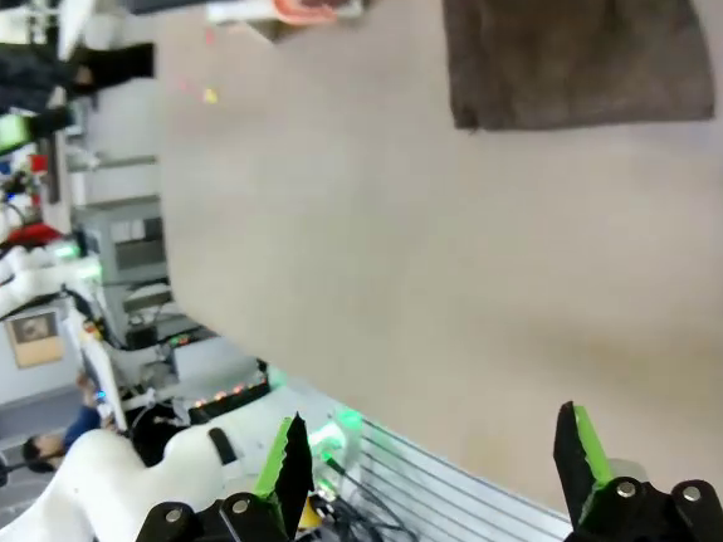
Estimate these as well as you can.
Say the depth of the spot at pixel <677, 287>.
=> 7.8 inches
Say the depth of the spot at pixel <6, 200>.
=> 60.1 inches
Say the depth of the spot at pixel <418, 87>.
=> 11.7 inches
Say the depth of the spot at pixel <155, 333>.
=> 75.9 inches
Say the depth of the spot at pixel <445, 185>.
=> 11.7 inches
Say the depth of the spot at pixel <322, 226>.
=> 15.6 inches
